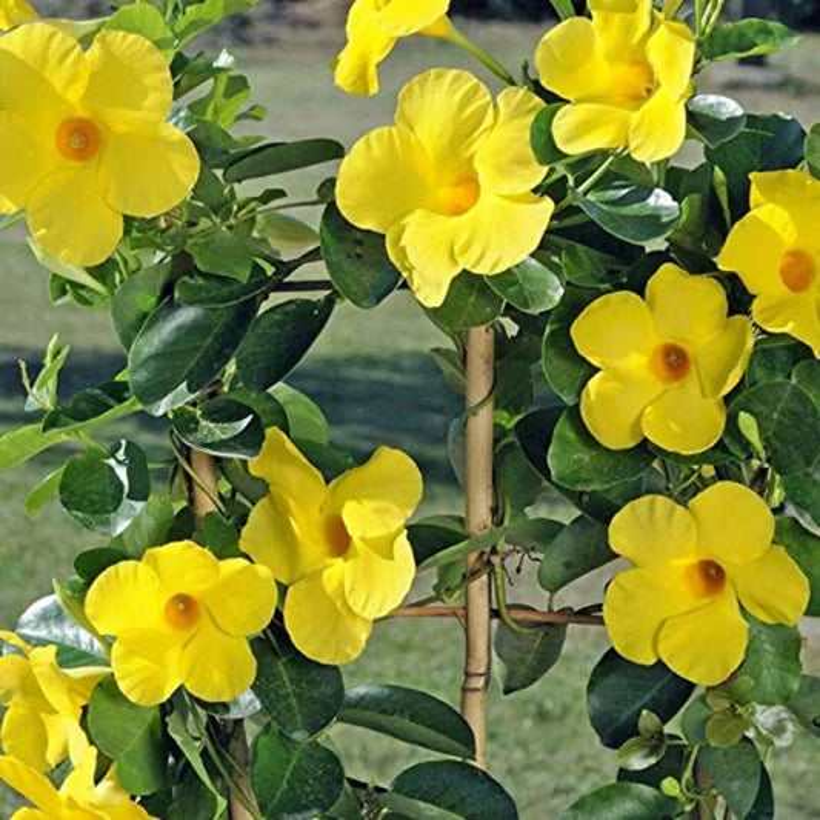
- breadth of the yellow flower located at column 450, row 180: 7.5 cm.
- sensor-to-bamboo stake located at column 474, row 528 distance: 103.1 cm.
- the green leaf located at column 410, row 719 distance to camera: 103.4 cm.
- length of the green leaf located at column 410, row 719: 5.1 cm.
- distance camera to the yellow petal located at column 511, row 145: 92.4 cm.
